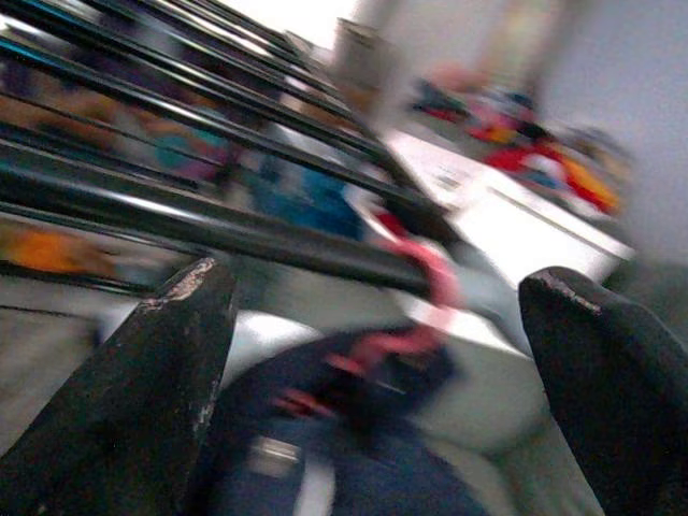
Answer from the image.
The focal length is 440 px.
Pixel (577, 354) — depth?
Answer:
around 3.1 in
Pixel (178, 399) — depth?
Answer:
around 2.7 in
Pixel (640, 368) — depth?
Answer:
around 2.5 in
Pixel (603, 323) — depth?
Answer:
around 2.9 in
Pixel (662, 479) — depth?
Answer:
around 2.5 in
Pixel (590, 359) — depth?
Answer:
around 3.0 in
